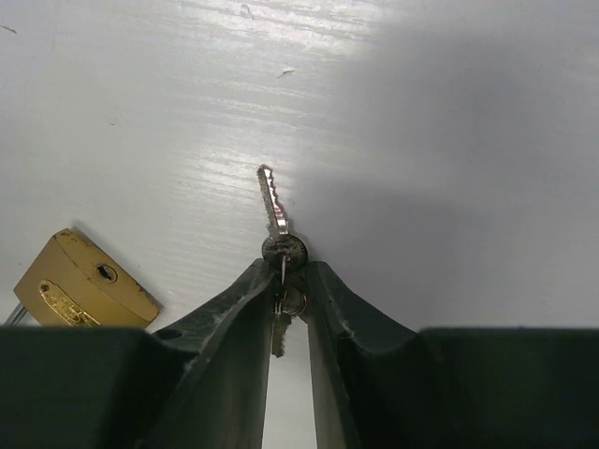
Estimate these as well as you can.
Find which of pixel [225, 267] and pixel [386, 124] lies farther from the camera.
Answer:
Pixel [225, 267], I'd say.
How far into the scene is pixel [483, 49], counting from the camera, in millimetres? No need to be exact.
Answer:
About 113 mm from the camera.
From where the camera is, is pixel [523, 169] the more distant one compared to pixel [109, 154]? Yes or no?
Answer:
No.
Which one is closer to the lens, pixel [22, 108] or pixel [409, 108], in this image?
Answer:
I'd say pixel [409, 108].
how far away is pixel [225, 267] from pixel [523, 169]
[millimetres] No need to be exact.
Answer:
Around 120 mm, point to point.
